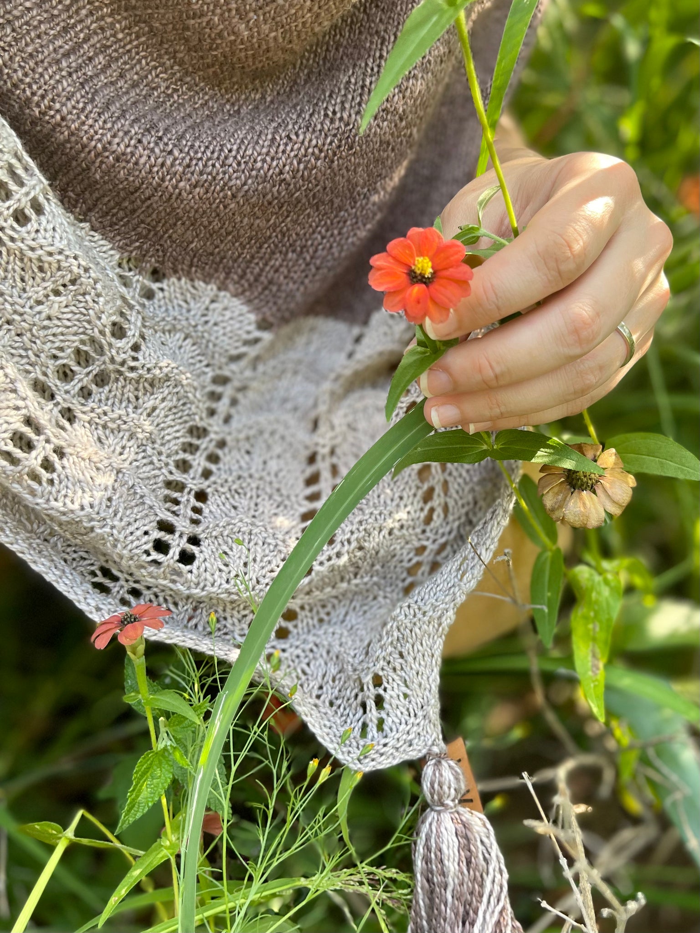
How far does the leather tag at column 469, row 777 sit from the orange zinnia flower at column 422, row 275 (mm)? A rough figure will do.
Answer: 198mm
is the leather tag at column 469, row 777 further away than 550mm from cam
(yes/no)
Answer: No
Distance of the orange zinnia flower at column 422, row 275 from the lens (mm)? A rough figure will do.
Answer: 315mm
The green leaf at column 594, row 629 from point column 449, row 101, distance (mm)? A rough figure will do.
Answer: 242mm
